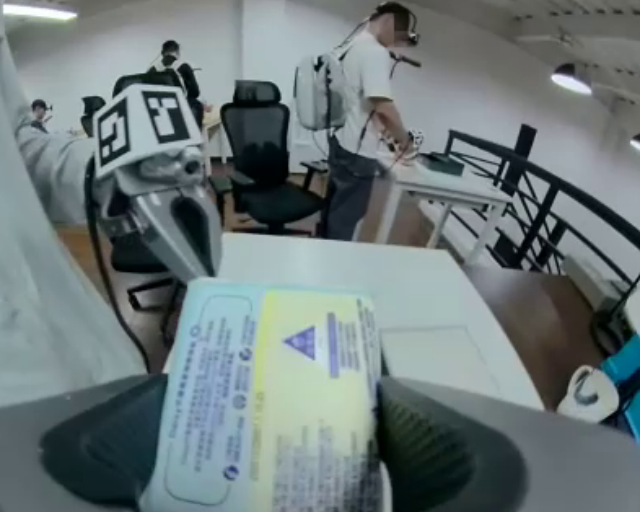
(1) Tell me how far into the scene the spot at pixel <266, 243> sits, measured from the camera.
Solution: Approx. 57.6 centimetres
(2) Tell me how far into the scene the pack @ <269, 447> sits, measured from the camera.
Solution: Approx. 6.8 centimetres
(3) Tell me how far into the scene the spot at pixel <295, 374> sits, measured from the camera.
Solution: Approx. 8.4 centimetres
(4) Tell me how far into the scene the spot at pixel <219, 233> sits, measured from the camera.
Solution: Approx. 24.5 centimetres
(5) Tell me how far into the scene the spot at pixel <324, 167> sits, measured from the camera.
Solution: Approx. 155.8 centimetres
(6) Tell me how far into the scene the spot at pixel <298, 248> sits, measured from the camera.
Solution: Approx. 57.4 centimetres
